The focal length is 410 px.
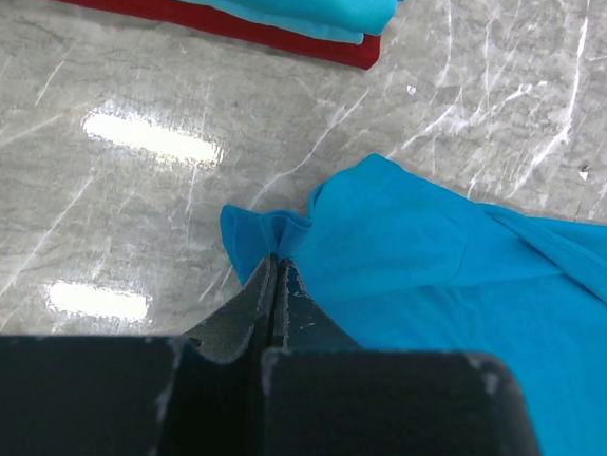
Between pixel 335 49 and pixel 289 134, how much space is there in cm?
6.2

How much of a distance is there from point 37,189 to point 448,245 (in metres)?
0.27

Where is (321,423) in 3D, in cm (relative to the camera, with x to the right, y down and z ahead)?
(0.1, 1.4, 3.0)

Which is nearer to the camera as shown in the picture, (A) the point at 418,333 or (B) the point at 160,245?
(B) the point at 160,245

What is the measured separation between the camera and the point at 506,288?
0.33 metres

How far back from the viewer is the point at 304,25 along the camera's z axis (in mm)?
233

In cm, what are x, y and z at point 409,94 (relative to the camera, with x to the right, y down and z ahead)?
(7.7, -9.7, 30.0)

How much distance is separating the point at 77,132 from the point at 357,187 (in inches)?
7.17

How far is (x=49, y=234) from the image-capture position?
245 mm

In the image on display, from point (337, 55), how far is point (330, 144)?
0.190ft

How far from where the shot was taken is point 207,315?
0.904 ft

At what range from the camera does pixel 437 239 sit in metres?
0.30

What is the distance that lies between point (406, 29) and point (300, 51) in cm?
8.7

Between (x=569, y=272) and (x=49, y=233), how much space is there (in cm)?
38.3

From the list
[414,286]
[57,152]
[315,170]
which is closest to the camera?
[57,152]

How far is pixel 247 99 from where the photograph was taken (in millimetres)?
269

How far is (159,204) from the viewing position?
0.855 feet

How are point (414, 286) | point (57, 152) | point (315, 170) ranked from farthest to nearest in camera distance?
point (414, 286) > point (315, 170) > point (57, 152)

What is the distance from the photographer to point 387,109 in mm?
297

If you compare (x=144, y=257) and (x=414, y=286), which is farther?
(x=414, y=286)

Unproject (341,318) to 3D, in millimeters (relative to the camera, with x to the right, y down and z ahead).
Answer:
(28, 66, 303)

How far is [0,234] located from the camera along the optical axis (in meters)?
0.24

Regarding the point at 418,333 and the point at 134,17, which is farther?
the point at 418,333
